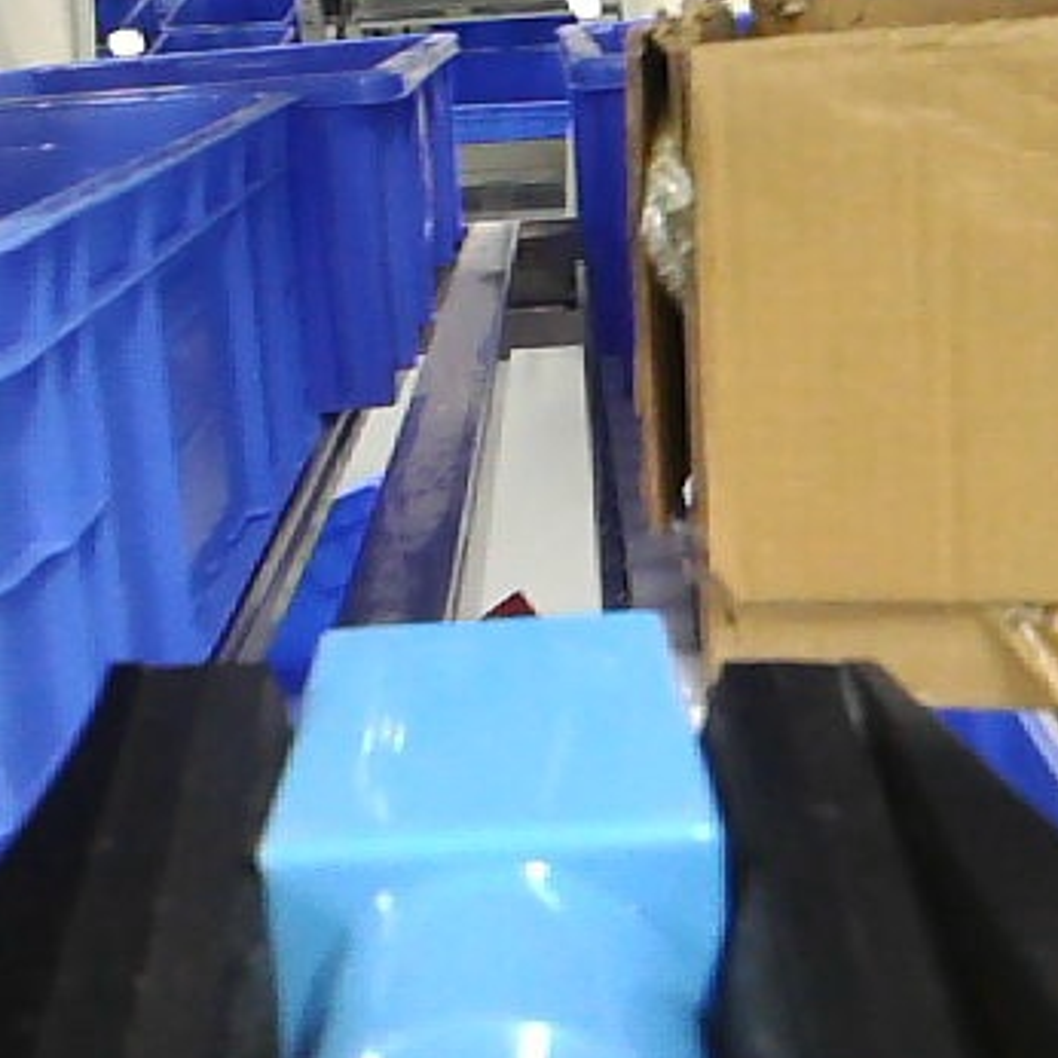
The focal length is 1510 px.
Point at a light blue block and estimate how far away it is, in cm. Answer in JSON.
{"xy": [496, 842], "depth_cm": 9.2}
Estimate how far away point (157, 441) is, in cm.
43.6
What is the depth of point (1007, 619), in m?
0.418
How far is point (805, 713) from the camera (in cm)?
10.5
